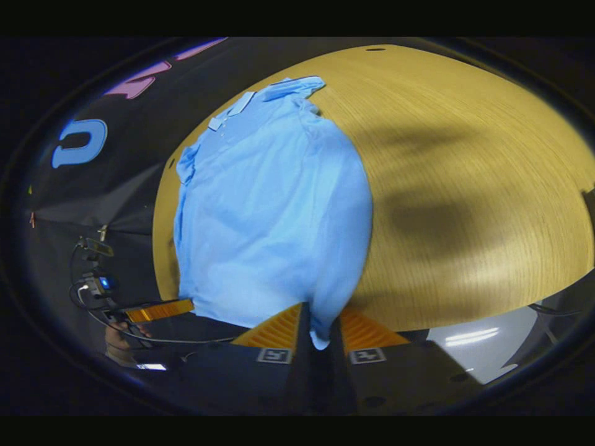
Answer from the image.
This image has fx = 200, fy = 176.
Query: Tell which is farther away: pixel (217,288) or pixel (436,121).
Result: pixel (217,288)
Query: i need the depth for the shirt at (274,205)
Result: 213 mm
Query: Compute the depth of pixel (431,155) in camera coordinates.
Result: 134 mm
Query: Which would the camera see as farther away: pixel (481,204) or pixel (195,298)?
Result: pixel (195,298)
